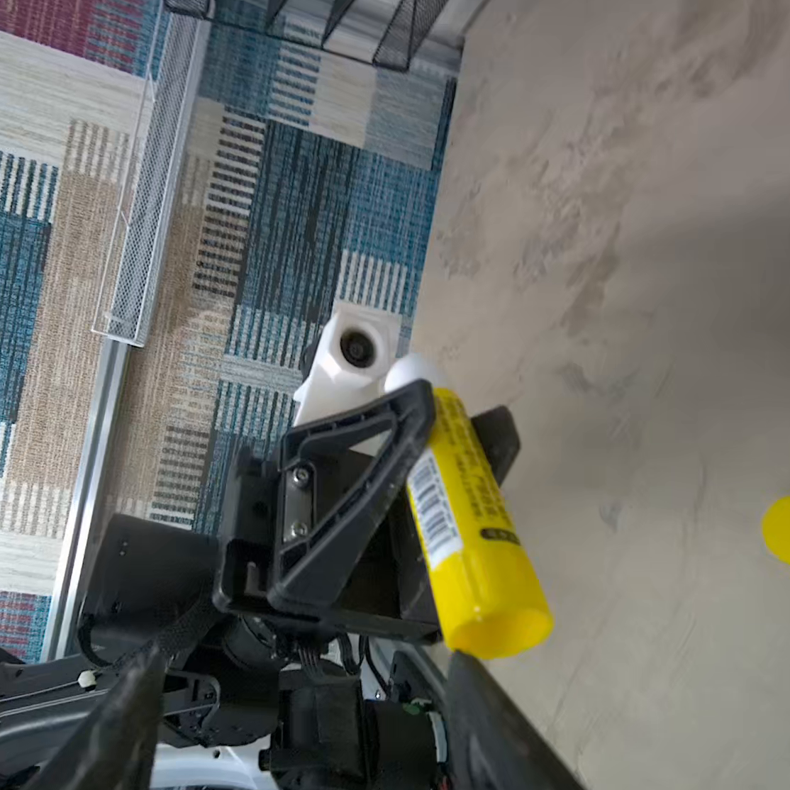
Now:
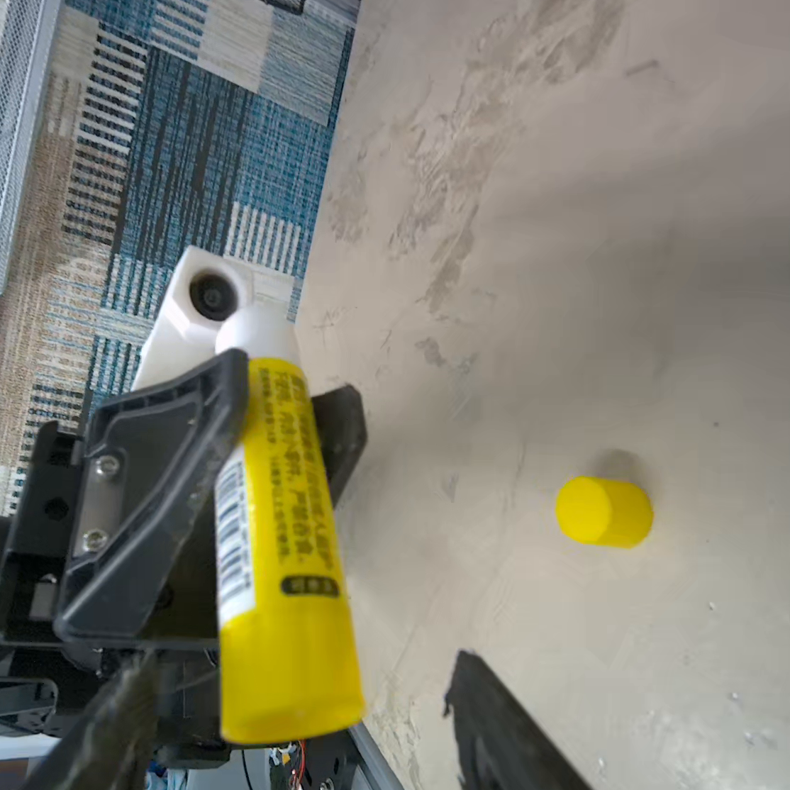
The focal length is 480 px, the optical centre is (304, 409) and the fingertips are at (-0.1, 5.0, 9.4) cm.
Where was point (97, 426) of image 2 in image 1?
[287, 447]
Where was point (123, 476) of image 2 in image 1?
[313, 483]
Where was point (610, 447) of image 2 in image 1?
out of view
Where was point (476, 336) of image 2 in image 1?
[629, 357]
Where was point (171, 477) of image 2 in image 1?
[372, 474]
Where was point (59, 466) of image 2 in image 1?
[258, 479]
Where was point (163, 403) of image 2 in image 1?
[350, 425]
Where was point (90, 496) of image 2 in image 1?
[288, 499]
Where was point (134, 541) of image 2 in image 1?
[341, 523]
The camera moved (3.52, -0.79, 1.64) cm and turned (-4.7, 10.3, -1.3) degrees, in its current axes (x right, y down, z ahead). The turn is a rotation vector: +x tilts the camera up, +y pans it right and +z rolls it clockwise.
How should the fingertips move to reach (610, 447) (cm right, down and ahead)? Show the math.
Same point in image 1: out of view, so can't triangulate
Depth ≈ 21.0 cm
Right of the camera ≈ 13.4 cm
Down from the camera ≈ 1.5 cm
Offset = (right, down, depth) - fingertips = (13.4, 1.5, 21.0) - (-0.1, 5.0, 9.4) = (13.5, -3.5, 11.6) cm
Would the fingertips close on that exact spot? no
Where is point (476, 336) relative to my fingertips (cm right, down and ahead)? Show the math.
Same point in image 1: (629, 357)
Lens distortion: small
Corrected for the turn = (629, 357) rotated by (4.7, -10.3, 1.3) degrees = (520, 329)
Disparity in x = 520 - 476 = 44 px
Pixels from centre = 520 - 304 = 216 px
Depth = (focal length · move right - pixels from centre · move ahead) / disparity = (480 · 3.52 - 216 · 1.64) / 44 = (1689.6 - 354.24) / 44 = 1335.36 / 44 = 30.3 cm
Right of the camera ≈ 10.8 cm
Down from the camera ≈ -4.3 cm
Offset = (right, down, depth) - fingertips = (10.8, -4.3, 30.3) - (-0.1, 5.0, 9.4) = (10.9, -9.3, 20.9) cm
Would the fingertips close on that exact spot? no
